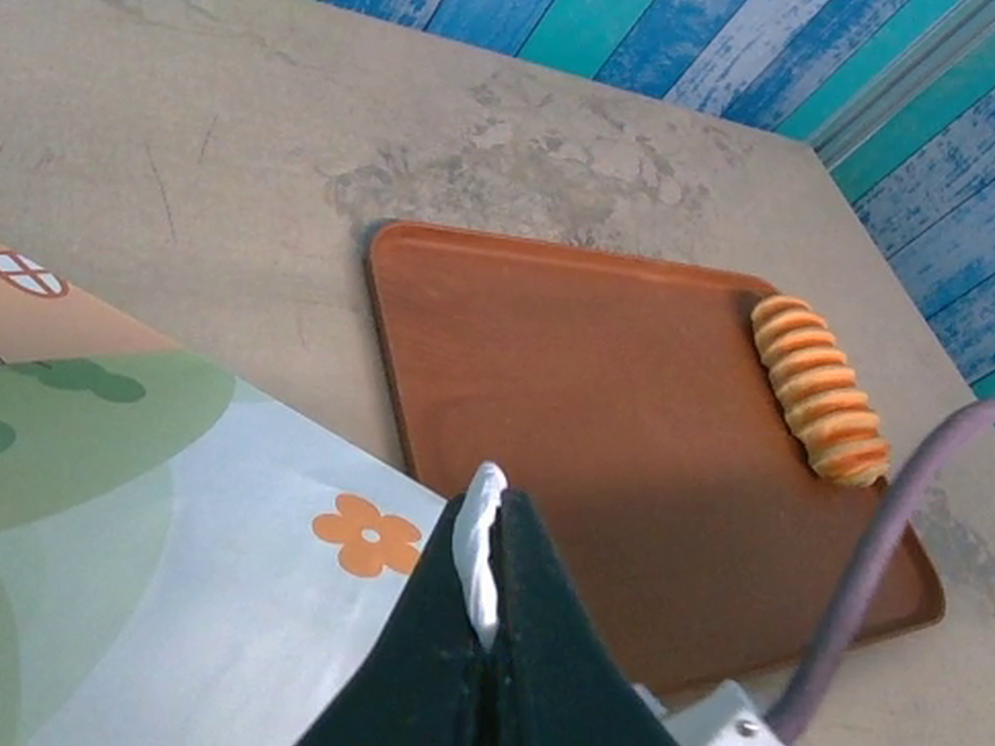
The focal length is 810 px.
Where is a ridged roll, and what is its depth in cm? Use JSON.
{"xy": [815, 383], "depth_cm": 54.9}
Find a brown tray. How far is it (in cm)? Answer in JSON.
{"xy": [595, 373], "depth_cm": 49.0}
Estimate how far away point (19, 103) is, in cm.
39.3
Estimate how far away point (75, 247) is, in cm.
36.2
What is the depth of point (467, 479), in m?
0.394
